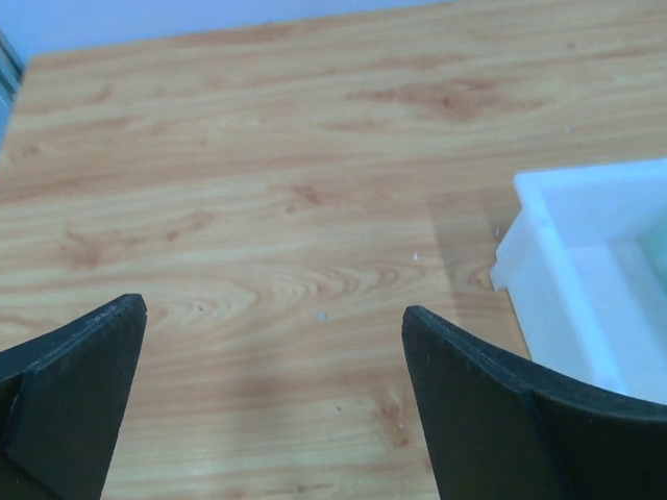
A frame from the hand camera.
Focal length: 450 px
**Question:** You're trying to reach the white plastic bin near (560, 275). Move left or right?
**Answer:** right

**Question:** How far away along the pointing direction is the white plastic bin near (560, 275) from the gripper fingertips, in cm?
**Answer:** 5.9

